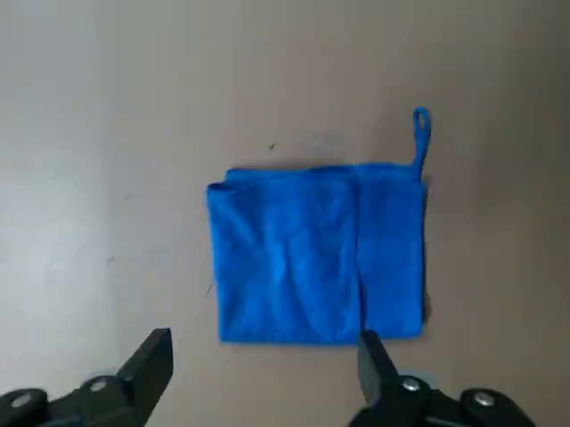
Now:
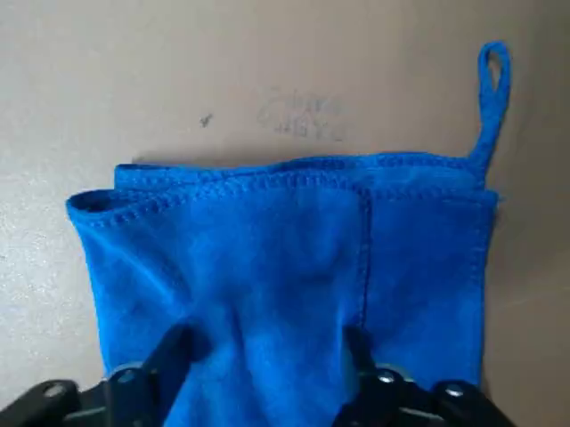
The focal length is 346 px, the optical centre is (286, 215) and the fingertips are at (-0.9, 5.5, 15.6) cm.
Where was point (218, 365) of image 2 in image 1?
[277, 276]
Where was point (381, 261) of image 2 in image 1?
[364, 220]
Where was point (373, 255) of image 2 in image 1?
[360, 215]
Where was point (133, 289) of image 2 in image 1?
[233, 234]
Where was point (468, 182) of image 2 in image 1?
[410, 178]
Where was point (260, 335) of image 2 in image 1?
[299, 259]
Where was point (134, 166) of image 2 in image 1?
[237, 169]
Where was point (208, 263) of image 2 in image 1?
[274, 220]
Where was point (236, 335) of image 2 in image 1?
[286, 259]
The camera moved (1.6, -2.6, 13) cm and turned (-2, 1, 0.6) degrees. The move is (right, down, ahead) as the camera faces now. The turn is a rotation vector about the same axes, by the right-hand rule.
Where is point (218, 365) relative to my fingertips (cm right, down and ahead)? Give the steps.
In image 1: (277, 276)
Lens distortion: small
Corrected for the turn = (277, 276) rotated by (2, -1, -0.6) degrees = (272, 264)
Shift in y = 264 - 365 = -101 px
Pixels from centre = 264 - 215 = 49 px
Depth = (focal length · move down - pixels from centre · move ahead) / shift = (346 · (-2.6) - 49 · 13) / (-101) = (-899.6 - 637) / (-101) = -1536.6 / (-101) = 15.2 cm
Right of the camera = (x - centre x) · depth / focal length = (218 - 286) · 15.2 / 346 = -3.0 cm
Down from the camera = (y - centre y) · depth / focal length = (365 - 215) · 15.2 / 346 = 6.6 cm
Offset = (right, down, depth) - fingertips = (-3.0, 6.6, 15.2) - (-0.9, 5.5, 15.6) = (-2.1, 1.1, -0.4) cm
Between the fingers? maybe
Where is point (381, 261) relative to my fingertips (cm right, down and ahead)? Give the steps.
In image 1: (364, 220)
Lens distortion: small
Corrected for the turn = (364, 220) rotated by (2, -1, -0.6) degrees = (358, 207)
Shift in y = 207 - 261 = -54 px
Pixels from centre = 207 - 215 = -8 px
Depth = (focal length · move down - pixels from centre · move ahead) / shift = (346 · (-2.6) - (-8) · 13) / (-54) = (-899.6 - (-104)) / (-54) = -795.6 / (-54) = 14.7 cm
Right of the camera = (x - centre x) · depth / focal length = (381 - 286) · 14.7 / 346 = 4.0 cm
Down from the camera = (y - centre y) · depth / focal length = (261 - 215) · 14.7 / 346 = 2.0 cm
Offset = (right, down, depth) - fingertips = (4.0, 2.0, 14.7) - (-0.9, 5.5, 15.6) = (4.9, -3.5, -0.9) cm
Between the fingers? no
